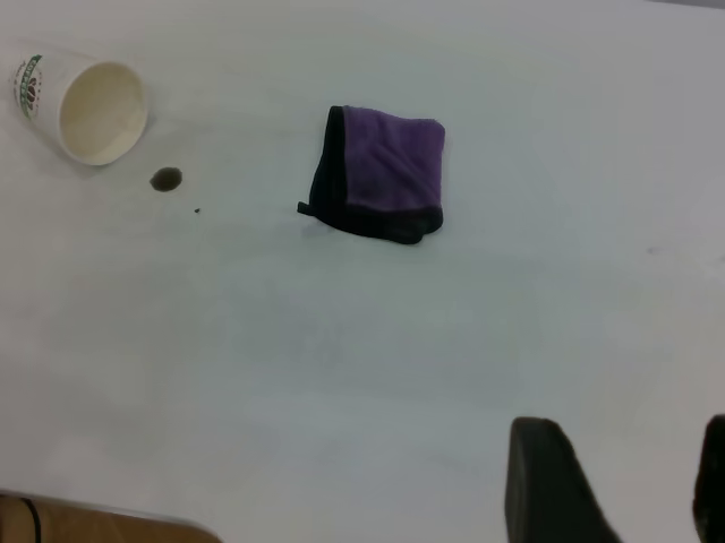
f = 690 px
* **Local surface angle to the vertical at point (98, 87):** 12°
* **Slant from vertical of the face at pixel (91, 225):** 90°
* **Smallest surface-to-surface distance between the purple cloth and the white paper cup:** 0.174 m
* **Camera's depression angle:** 59°
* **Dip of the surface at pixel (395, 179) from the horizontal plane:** 7°
